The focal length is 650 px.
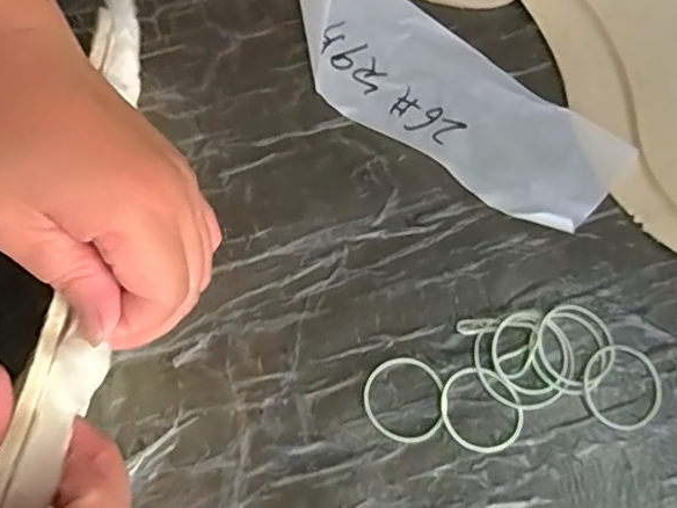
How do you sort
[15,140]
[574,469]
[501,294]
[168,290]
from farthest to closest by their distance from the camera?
[501,294] > [574,469] > [168,290] > [15,140]

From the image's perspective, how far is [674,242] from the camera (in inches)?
13.53

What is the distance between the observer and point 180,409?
0.33m

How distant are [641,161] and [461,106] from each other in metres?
0.10

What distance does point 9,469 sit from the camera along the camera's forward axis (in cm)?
23.9

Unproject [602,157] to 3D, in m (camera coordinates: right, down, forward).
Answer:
(0.148, -0.054, 0.357)

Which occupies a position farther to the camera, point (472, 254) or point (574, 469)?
point (472, 254)

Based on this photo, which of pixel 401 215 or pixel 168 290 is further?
pixel 401 215

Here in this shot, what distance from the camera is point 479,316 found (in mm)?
340

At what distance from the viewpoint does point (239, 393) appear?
32.9 cm

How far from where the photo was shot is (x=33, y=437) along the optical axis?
0.793 ft

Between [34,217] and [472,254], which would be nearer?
[34,217]

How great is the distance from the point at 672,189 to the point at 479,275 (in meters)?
0.11

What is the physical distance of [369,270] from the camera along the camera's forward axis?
0.35m

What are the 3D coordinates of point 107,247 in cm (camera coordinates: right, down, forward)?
(-7.9, -0.2, 22.8)

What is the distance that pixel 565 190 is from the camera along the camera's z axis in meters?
0.35

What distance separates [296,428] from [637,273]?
19.9cm

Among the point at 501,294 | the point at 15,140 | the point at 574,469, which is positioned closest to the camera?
the point at 15,140

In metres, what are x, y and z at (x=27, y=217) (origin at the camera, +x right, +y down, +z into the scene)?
(-0.105, -0.012, 0.226)

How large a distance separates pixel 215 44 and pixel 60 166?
20.7 cm

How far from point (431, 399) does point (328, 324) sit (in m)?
0.07

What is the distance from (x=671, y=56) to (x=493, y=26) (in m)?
0.10

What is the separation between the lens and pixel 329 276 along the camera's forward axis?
1.149 feet
